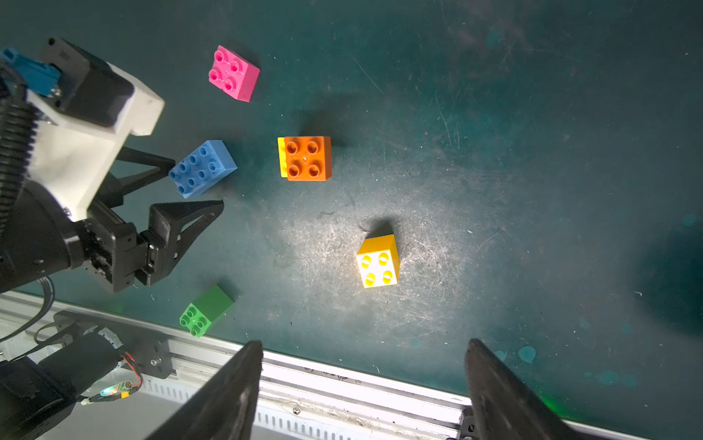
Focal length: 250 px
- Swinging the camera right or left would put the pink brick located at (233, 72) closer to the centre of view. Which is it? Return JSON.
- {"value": "left"}
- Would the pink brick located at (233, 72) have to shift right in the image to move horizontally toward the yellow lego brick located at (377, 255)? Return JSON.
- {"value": "yes"}
